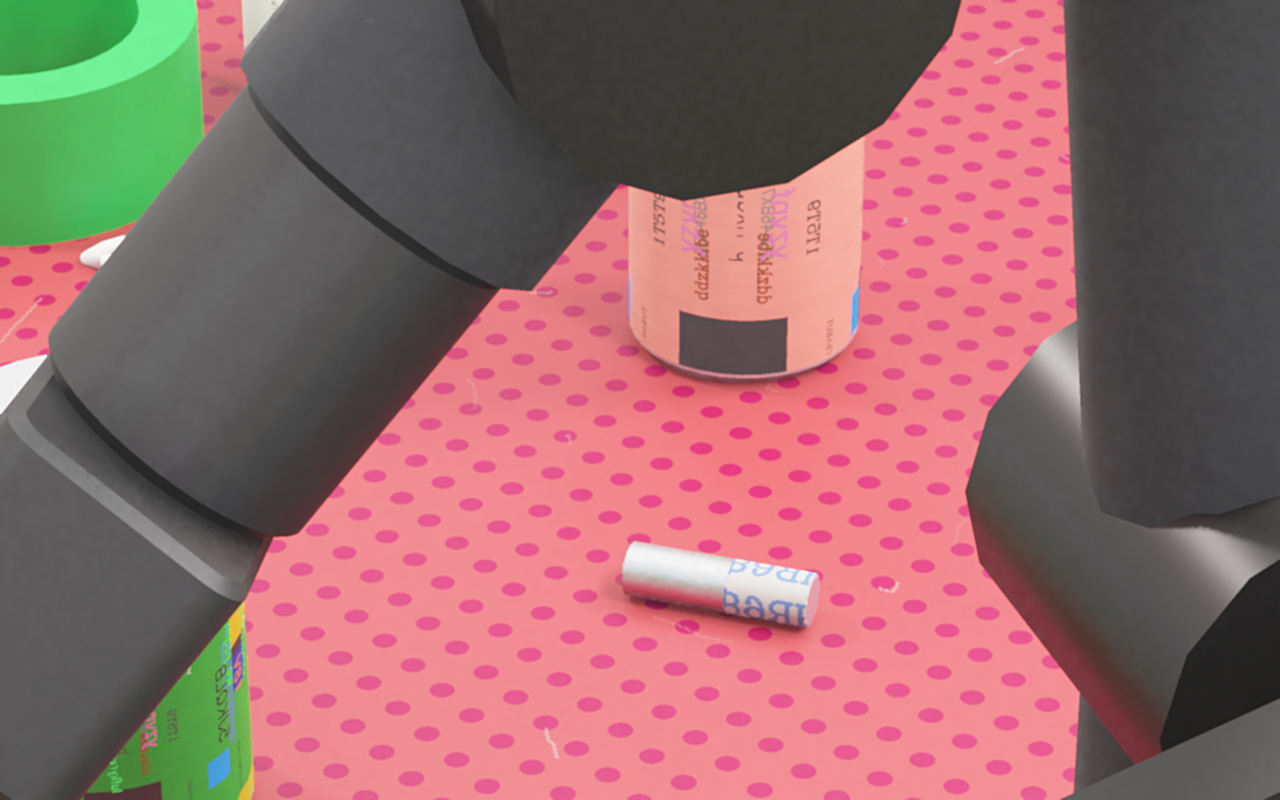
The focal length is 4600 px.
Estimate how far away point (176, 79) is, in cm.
137.2
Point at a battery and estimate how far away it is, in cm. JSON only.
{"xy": [720, 584], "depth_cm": 119.3}
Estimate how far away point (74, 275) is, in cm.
135.0
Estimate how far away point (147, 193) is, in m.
1.376
